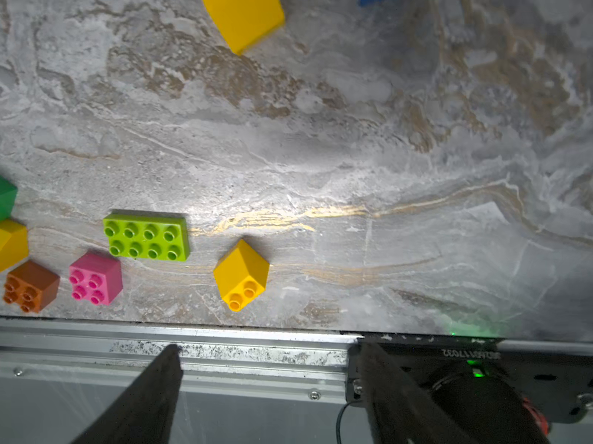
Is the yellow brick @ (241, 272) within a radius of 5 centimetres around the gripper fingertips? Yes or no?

No

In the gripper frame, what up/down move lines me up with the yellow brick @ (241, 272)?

Down by 2.5 centimetres

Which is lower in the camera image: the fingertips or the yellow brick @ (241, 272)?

The fingertips

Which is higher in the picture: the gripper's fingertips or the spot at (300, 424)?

The gripper's fingertips

